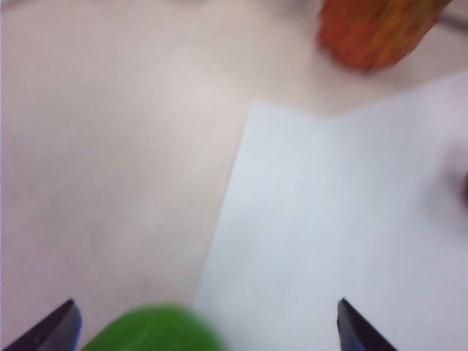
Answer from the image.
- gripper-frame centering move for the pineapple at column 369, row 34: right by 110 mm; up by 37 mm
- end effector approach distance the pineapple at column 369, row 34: 229 mm
